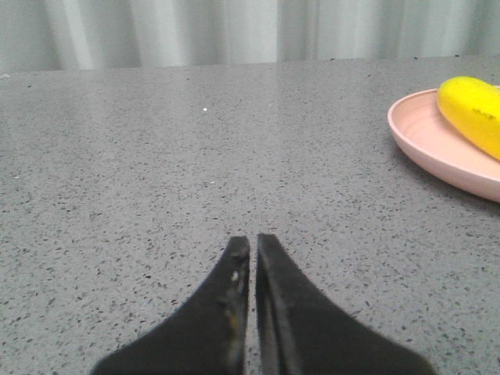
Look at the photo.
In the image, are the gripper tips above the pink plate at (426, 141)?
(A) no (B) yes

(A) no

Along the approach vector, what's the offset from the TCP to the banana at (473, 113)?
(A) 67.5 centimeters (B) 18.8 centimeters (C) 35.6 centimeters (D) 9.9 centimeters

(B) 18.8 centimeters

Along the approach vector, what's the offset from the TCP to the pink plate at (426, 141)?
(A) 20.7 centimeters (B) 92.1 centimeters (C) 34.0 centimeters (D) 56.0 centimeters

(A) 20.7 centimeters

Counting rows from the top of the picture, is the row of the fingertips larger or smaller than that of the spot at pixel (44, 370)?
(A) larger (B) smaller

(B) smaller

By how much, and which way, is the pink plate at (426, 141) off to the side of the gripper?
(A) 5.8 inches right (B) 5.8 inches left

(A) 5.8 inches right

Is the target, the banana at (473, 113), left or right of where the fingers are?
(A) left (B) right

(B) right

